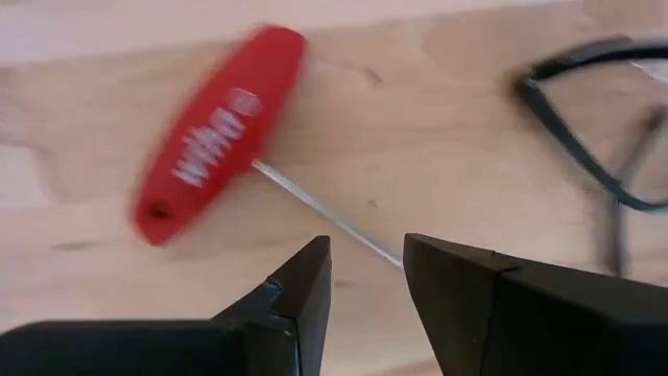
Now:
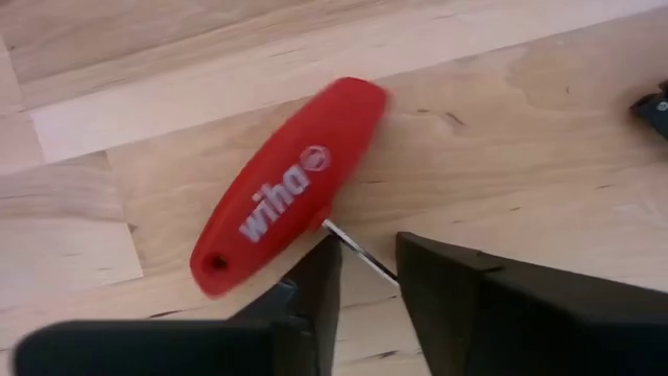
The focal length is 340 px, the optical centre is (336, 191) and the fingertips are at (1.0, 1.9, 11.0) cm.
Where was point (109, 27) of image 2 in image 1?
out of view
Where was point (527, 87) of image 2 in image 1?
[434, 55]
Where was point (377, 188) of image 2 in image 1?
[300, 132]
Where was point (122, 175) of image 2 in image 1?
[33, 96]
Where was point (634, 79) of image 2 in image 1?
[515, 61]
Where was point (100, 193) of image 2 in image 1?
[8, 114]
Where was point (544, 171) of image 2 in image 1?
[444, 130]
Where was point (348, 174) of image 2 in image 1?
[275, 119]
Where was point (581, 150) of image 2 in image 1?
[474, 115]
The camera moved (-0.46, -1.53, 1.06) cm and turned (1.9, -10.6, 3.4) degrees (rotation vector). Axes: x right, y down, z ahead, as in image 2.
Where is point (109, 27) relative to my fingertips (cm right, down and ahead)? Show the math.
In image 1: out of view, so can't triangulate
Depth by eye ~ 10.2 cm
Right of the camera = (x - centre x) * depth / focal length = (109 - 336) * 10.2 / 340 = -6.8 cm
Down from the camera = (y - centre y) * depth / focal length = (27 - 191) * 10.2 / 340 = -4.9 cm
From the fingertips = (right, down, depth) - fingertips = (-6.8, -4.9, 10.2) - (1.0, 1.9, 11.0) = (-7.8, -6.8, -0.8) cm
Between the fingers? no
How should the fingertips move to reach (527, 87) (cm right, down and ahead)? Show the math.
In image 1: (434, 55)
Lens distortion: small
Without the rotation = (434, 55) rotated by (-1.9, 10.6, -3.4) degrees = (496, 51)
Shift in y = 51 - 87 = -36 px
Pixels from centre = 51 - 191 = -140 px
Depth = (focal length * move down - pixels from centre * move ahead) / shift = (340 * (-1.53) - (-140) * 1.06) / (-36) = (-520.2 - (-148.4)) / (-36) = -371.8 / (-36) = 10.3 cm
Right of the camera = (x - centre x) * depth / focal length = (527 - 336) * 10.3 / 340 = 5.8 cm
Down from the camera = (y - centre y) * depth / focal length = (87 - 191) * 10.3 / 340 = -3.2 cm
From the fingertips = (right, down, depth) - fingertips = (5.8, -3.2, 10.3) - (1.0, 1.9, 11.0) = (4.8, -5.1, -0.7) cm
Between the fingers? no
